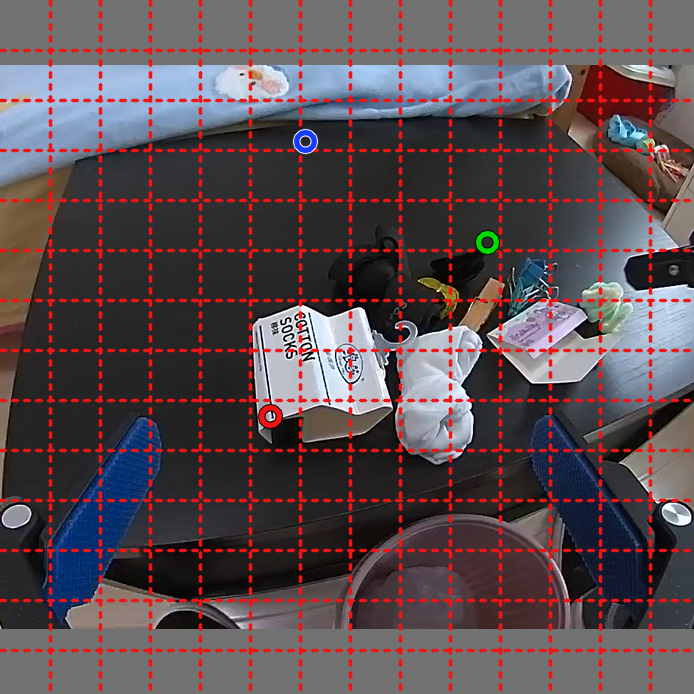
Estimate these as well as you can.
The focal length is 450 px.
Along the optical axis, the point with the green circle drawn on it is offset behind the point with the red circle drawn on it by 13.6 cm.
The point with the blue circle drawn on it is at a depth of 42.6 cm.
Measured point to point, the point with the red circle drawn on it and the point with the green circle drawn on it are 23.3 cm apart.
